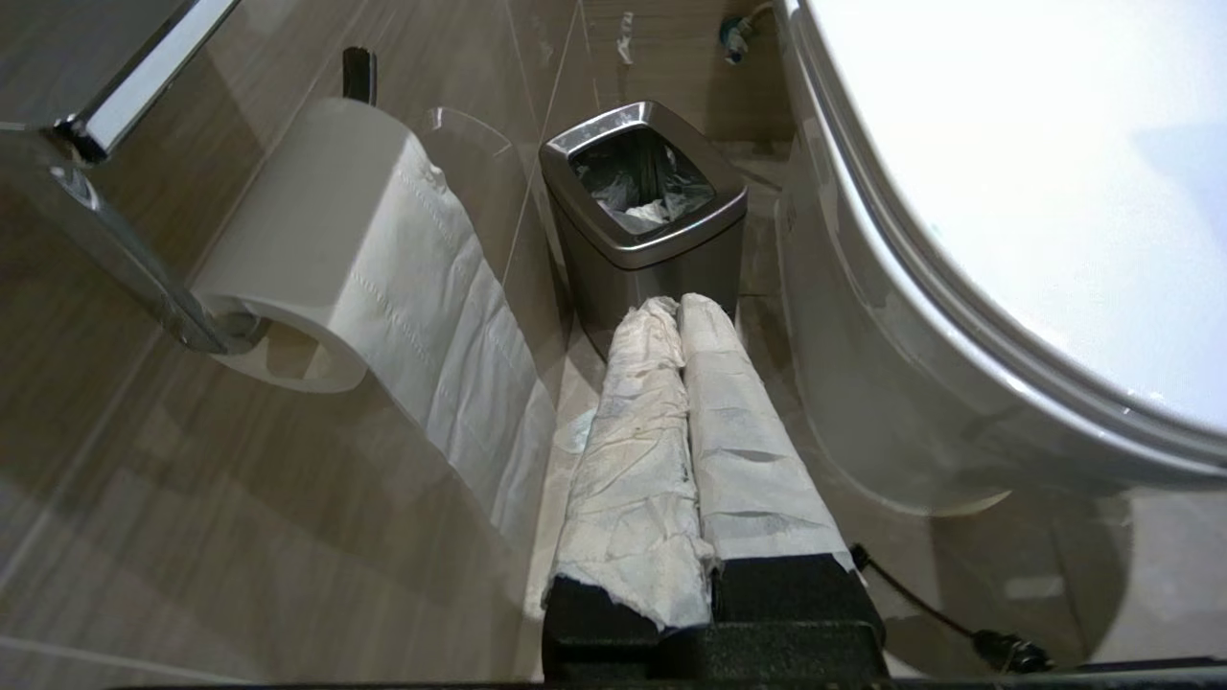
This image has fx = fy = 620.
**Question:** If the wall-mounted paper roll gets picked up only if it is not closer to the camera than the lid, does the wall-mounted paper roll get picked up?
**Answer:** no

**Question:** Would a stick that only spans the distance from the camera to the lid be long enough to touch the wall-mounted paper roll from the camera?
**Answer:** yes

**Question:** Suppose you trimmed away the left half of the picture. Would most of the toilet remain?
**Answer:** yes

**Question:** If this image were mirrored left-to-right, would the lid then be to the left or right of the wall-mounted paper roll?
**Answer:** left

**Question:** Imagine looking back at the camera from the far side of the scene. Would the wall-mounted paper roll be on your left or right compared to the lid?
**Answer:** right

